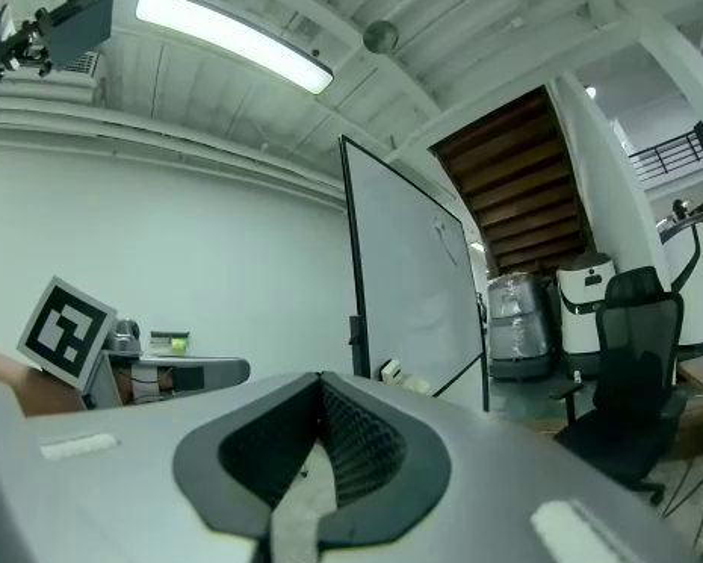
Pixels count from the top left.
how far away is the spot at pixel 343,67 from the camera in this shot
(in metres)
1.28 m

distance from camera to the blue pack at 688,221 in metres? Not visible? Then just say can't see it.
can't see it

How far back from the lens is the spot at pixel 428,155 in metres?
2.09 m

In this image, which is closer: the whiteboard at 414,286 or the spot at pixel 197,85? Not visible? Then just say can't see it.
the whiteboard at 414,286

